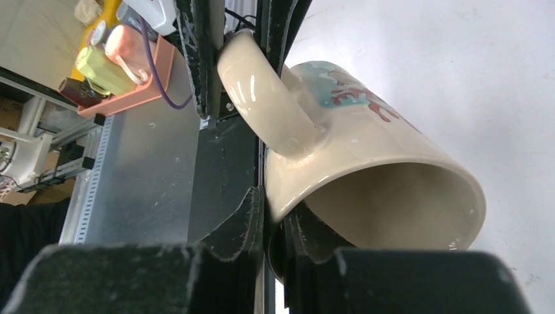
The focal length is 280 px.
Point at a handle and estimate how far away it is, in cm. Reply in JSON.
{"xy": [276, 118], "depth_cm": 9.8}
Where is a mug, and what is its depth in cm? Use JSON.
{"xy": [353, 163], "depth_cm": 9.6}
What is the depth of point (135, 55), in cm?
61.7
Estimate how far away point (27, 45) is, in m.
2.47
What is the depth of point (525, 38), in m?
0.28
